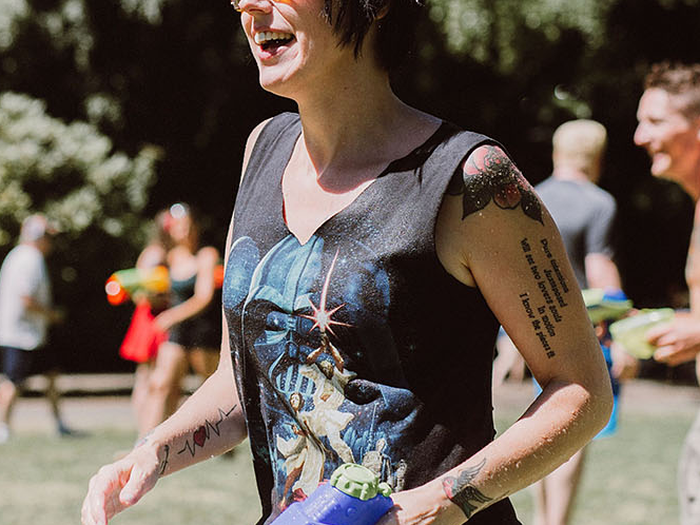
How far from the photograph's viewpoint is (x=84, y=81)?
82.8 ft

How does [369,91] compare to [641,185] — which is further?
[641,185]

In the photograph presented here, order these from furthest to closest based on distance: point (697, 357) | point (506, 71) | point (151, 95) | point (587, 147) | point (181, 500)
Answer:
1. point (151, 95)
2. point (506, 71)
3. point (181, 500)
4. point (587, 147)
5. point (697, 357)

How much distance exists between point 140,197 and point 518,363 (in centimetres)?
1456

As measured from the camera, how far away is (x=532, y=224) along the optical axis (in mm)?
2526

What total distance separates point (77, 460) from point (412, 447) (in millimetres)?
10900

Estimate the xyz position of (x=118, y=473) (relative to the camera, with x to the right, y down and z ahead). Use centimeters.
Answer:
(-39, 36, 279)

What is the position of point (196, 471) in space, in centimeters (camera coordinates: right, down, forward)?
(-115, 158, 1237)

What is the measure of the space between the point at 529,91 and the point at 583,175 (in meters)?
16.3

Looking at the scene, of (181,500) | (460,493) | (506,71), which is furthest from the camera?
(506,71)

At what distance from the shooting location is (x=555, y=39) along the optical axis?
850 inches

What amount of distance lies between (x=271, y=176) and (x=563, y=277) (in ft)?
1.80

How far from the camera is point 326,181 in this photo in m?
2.66

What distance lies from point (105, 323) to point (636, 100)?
849cm

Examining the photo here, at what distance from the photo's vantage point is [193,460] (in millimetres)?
2883

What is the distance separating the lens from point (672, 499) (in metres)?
11.1

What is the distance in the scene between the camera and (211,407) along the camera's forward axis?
9.65 ft

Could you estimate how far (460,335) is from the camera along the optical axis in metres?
2.55

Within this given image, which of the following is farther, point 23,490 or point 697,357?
point 23,490

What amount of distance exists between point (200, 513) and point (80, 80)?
52.9 ft

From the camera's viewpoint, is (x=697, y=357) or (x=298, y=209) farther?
(x=697, y=357)

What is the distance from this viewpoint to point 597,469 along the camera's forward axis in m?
12.7

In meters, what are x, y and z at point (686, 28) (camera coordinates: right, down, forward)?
(5.40, -3.74, 26.44)
